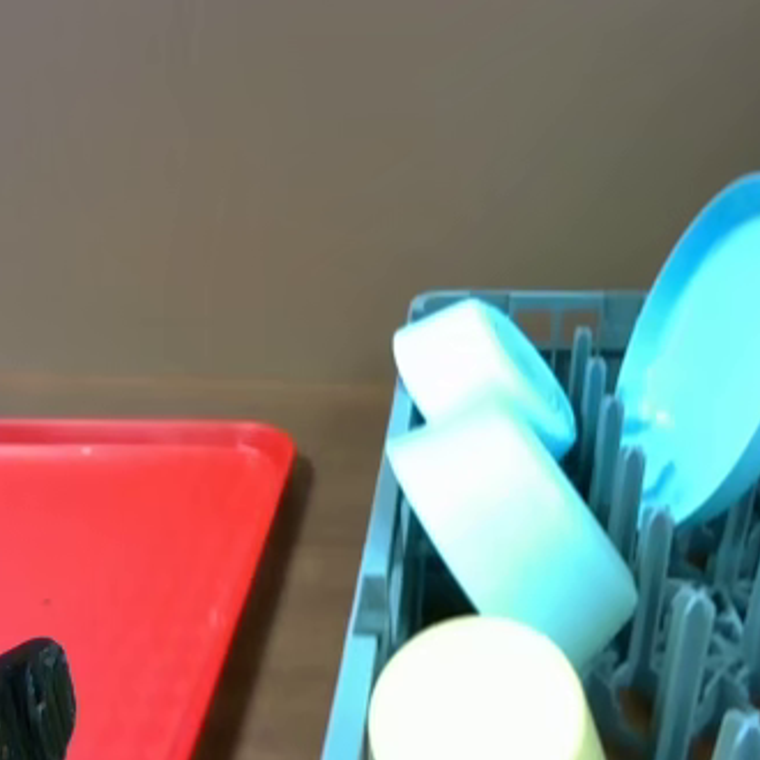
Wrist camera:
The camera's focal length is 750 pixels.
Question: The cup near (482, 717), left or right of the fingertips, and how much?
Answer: 0.5 in to the right.

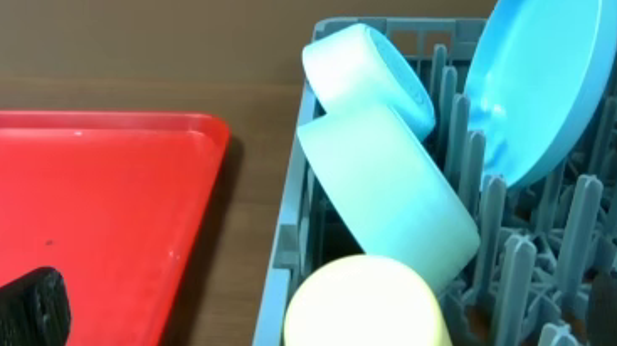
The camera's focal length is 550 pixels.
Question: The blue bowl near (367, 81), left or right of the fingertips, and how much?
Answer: 0.9 in to the right.

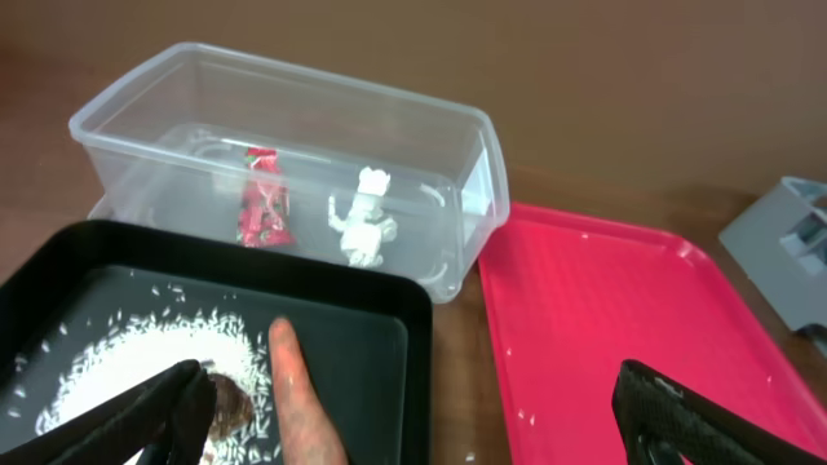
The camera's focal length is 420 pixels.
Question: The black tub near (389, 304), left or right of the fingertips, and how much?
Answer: 0.8 in to the left.

